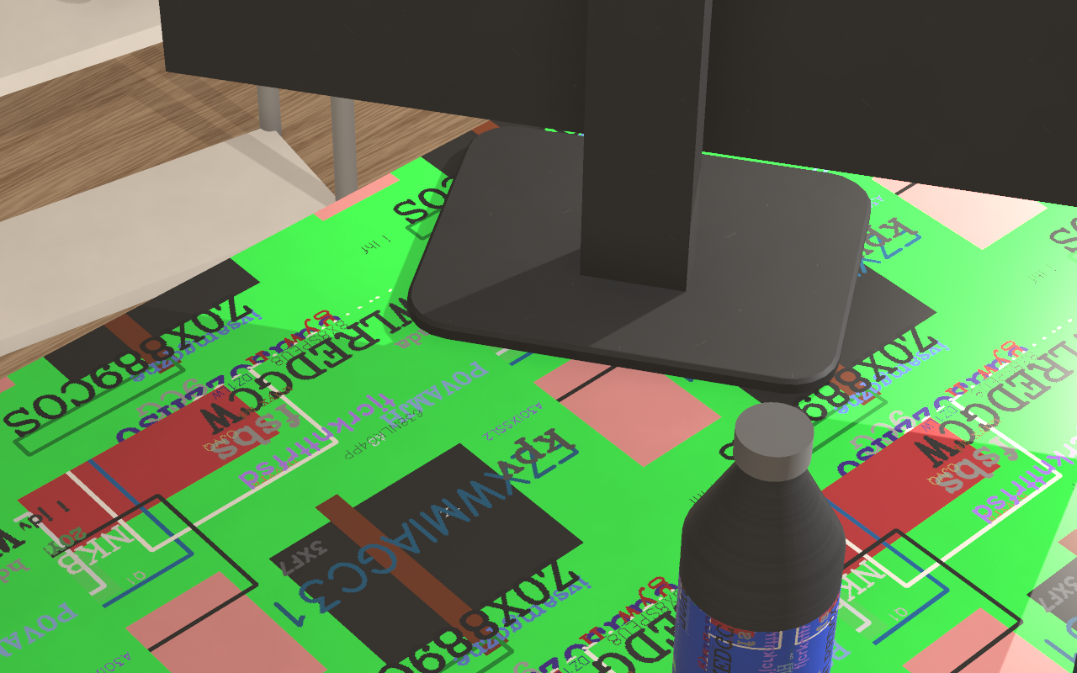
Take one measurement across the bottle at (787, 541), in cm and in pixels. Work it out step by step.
Physical span ≈ 6.3 cm
Edges: (682, 534), (845, 545)
Apparent span = √((845 - 682)² + (545 - 534)²) = 163 px
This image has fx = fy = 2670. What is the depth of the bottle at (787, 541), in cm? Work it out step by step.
Depth = focal length × physical span / apparent span = 2670 × 6.3 / 163 = 103.2 cm
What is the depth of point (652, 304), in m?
1.344
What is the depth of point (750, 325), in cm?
133.3
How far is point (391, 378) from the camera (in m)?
1.315
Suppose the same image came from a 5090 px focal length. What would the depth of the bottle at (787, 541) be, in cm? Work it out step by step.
Depth = focal length × physical span / apparent span = 5090 × 6.3 / 163 = 196.7 cm
